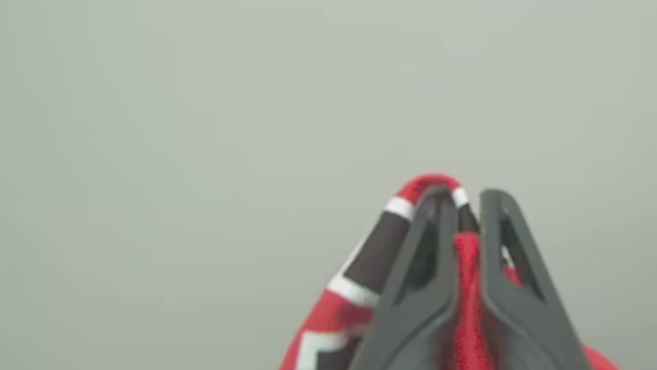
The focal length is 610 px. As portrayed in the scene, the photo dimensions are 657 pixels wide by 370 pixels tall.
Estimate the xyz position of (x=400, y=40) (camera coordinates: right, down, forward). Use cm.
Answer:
(5.7, -11.6, 48.5)

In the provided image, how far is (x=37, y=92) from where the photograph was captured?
1.797 ft

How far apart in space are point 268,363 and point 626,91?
1.357 feet

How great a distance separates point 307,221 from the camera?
55.0 cm

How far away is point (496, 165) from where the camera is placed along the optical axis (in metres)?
0.506

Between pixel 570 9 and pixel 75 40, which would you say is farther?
pixel 75 40

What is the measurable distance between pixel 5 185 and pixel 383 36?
1.129 feet

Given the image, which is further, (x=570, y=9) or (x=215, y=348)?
(x=215, y=348)

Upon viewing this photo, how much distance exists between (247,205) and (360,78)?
0.149 meters

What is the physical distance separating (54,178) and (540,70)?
418 millimetres

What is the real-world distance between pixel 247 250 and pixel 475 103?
239 mm

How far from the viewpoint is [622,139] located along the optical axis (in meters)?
0.481

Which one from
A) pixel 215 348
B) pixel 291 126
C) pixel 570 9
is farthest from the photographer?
pixel 215 348

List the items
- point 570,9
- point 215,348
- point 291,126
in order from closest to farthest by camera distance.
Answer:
point 570,9 < point 291,126 < point 215,348

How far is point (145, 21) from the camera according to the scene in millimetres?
514

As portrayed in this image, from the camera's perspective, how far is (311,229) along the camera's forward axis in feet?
1.810

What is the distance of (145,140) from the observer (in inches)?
21.57

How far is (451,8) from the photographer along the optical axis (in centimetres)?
47.0

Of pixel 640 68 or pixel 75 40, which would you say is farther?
pixel 75 40

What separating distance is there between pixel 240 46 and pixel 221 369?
307 mm

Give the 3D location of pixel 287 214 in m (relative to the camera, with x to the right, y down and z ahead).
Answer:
(-0.033, 0.025, 0.550)

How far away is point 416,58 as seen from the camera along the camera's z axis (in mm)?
488

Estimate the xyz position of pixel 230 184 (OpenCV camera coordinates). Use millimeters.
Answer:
(-80, -1, 549)
